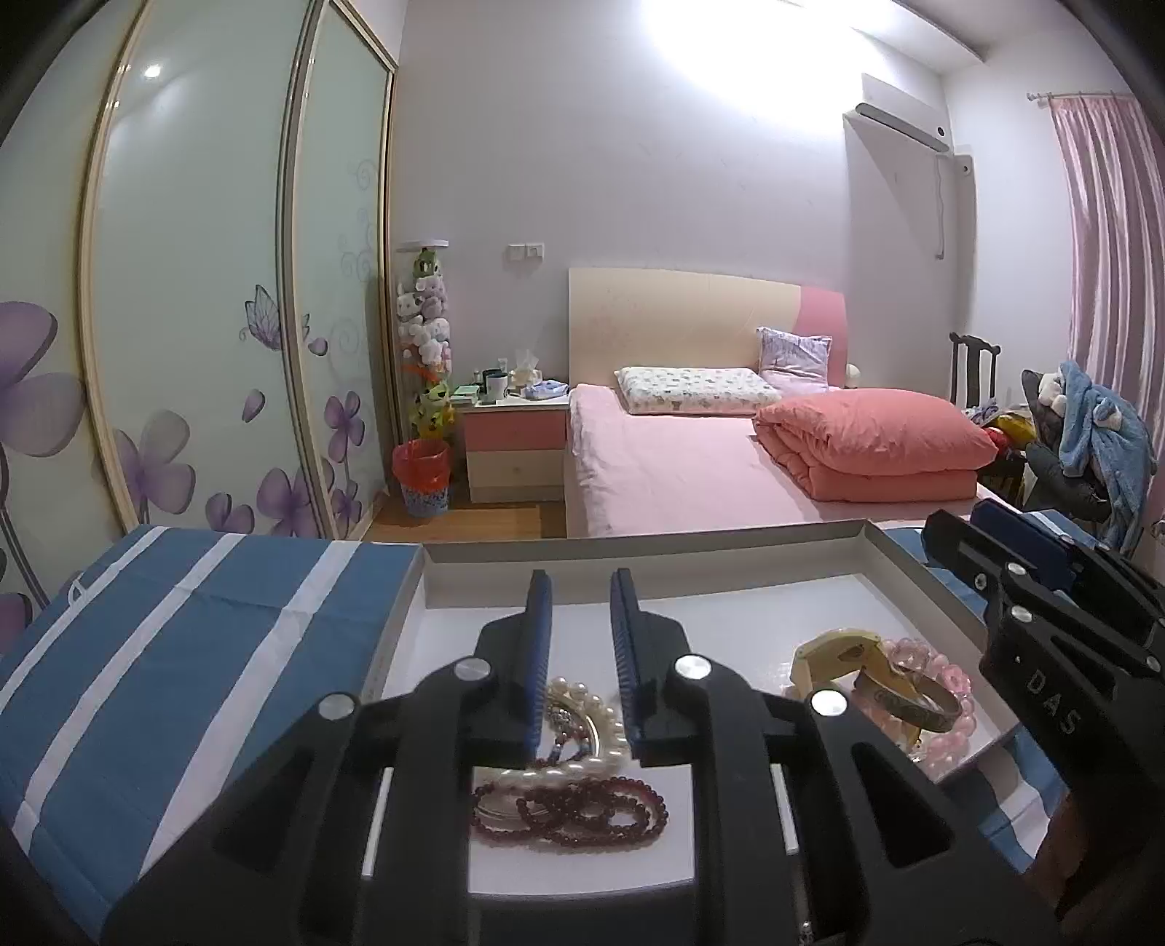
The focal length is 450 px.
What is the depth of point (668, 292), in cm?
190.0
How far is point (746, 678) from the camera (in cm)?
20.3
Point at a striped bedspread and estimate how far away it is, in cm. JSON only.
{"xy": [261, 622], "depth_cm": 22.5}
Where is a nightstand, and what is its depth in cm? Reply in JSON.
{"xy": [515, 438], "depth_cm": 182.2}
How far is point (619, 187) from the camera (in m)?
1.762
